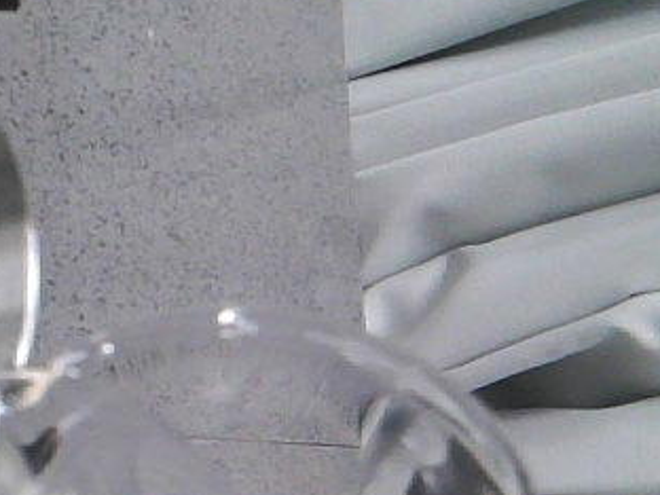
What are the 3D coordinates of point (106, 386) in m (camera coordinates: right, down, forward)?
(-0.021, 0.013, 0.097)

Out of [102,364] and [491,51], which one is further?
[491,51]

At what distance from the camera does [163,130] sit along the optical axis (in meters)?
0.397

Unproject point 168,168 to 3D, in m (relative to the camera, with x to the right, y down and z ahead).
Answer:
(-0.062, -0.031, 0.395)

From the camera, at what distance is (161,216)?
15.16 inches

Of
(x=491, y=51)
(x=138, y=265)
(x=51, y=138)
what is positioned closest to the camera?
(x=51, y=138)

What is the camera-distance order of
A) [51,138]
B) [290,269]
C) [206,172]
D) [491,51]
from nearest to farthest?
[51,138] < [206,172] < [290,269] < [491,51]

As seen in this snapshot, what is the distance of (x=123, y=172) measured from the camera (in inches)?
14.49

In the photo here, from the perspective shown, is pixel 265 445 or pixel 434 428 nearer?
pixel 434 428

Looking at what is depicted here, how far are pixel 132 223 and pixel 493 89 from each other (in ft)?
0.797

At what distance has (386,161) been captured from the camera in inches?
22.12

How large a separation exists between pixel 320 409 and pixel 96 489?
0.079 ft

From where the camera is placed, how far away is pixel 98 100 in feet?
1.181

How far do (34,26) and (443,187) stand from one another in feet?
0.853

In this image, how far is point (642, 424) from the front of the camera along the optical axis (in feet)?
1.538

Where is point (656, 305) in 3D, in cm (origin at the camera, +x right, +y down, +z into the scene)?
(14.0, 2.5, 46.5)

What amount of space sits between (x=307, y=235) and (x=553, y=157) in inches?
4.88

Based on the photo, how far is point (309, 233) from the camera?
50.5 cm

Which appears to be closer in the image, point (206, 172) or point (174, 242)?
point (174, 242)

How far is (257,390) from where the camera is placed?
97 mm

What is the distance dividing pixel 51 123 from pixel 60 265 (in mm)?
47

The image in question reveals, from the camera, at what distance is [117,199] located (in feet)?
1.184

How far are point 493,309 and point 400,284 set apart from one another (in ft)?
0.202
